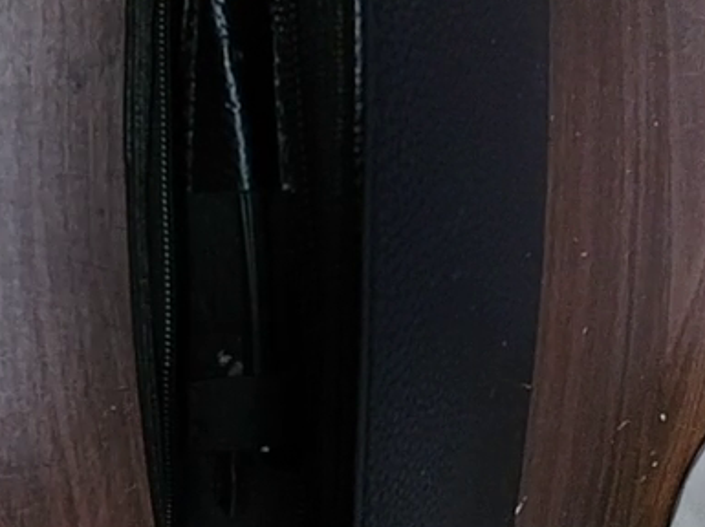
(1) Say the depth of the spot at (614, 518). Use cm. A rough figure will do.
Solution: ~23 cm
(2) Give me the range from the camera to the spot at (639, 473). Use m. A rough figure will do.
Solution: ~0.23 m
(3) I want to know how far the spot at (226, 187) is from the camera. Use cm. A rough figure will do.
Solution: ~12 cm
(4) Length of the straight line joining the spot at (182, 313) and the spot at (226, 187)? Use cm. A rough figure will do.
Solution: ~3 cm
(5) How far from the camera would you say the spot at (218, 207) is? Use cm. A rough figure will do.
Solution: ~12 cm
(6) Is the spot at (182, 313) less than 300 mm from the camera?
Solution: Yep
